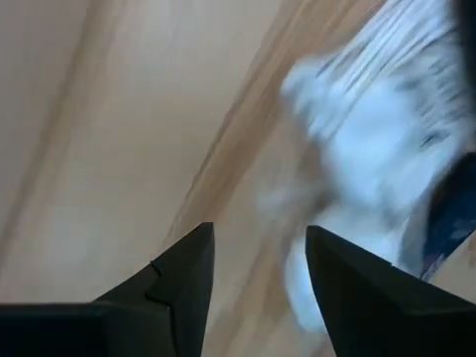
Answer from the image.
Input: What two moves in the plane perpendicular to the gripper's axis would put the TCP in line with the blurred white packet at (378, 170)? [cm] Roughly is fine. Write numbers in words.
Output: right seven centimetres / up zero centimetres
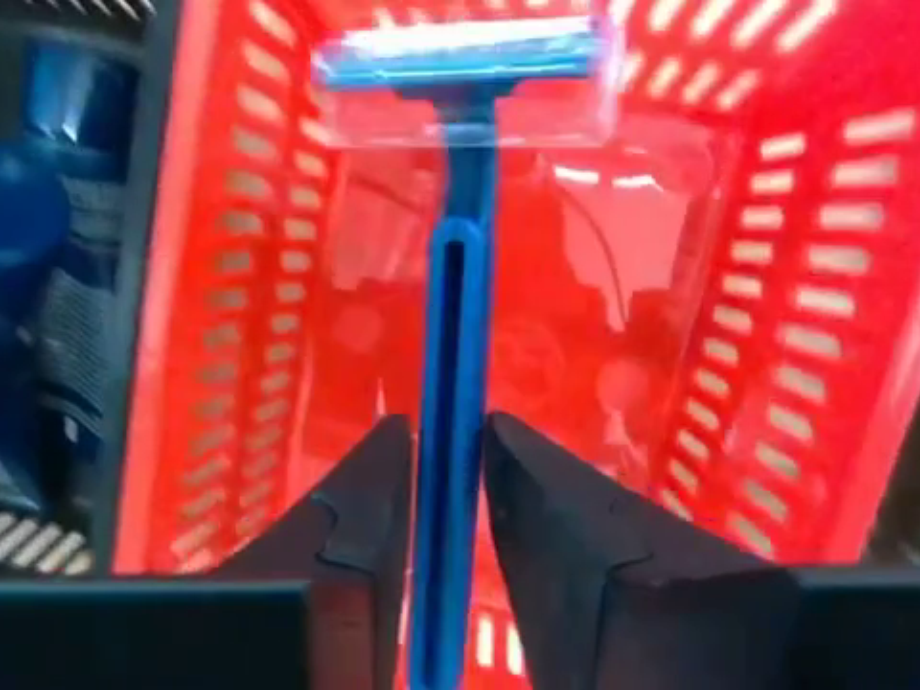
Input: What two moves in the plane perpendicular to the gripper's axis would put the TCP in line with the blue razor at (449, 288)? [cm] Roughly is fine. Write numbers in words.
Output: left zero centimetres / up three centimetres
